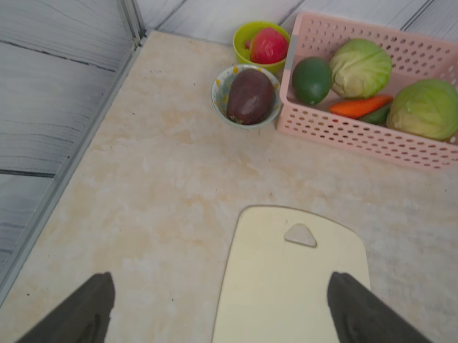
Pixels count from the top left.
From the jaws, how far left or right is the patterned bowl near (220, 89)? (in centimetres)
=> right by 1.9 cm
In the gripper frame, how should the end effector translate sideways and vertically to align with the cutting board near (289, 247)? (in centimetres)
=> right by 11.2 cm, then down by 18.2 cm
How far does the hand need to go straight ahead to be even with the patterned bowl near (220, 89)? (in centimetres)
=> approximately 33.1 cm
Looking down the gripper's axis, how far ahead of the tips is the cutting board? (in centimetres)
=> approximately 16.5 cm
